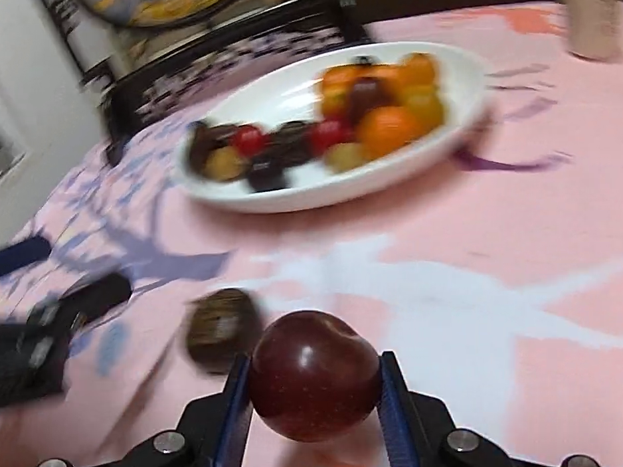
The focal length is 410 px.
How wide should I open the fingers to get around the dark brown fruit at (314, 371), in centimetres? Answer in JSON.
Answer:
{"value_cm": 3.6}
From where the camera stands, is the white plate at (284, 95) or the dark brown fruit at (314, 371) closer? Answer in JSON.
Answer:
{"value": "dark brown fruit"}
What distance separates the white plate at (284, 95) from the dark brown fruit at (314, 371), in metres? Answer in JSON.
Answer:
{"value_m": 0.350}
